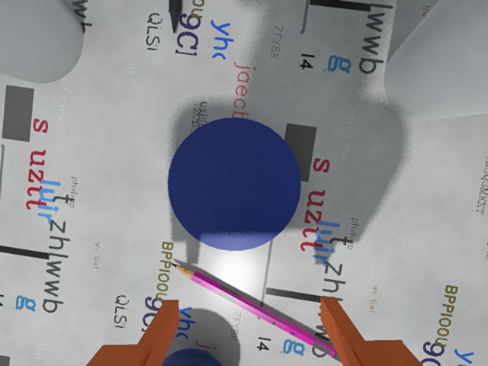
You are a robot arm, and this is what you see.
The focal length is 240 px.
<question>gripper pushed 0.01 metres where it points... still short of the coaster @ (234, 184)?</question>
<answer>Yes.</answer>
<question>Tell me the sideways distance I'd have to cover to line up with the pencil @ (259, 311). Reply in plain English.</question>
<answer>Just about 0.007 metres to the right.</answer>
<question>By how much, and which way, is the point at (408, 278) off to the side of the gripper? Reply in plain English.</question>
<answer>0.106 metres to the right, roughly.</answer>
<question>my fingertips and the point at (168, 49): how far apart? Reply in plain English.</question>
<answer>The fingertips are 0.166 metres from the point at (168, 49).</answer>
<question>Depth to the pencil @ (259, 311), please. Reply in plain English.</question>
<answer>That's 0.155 metres.</answer>
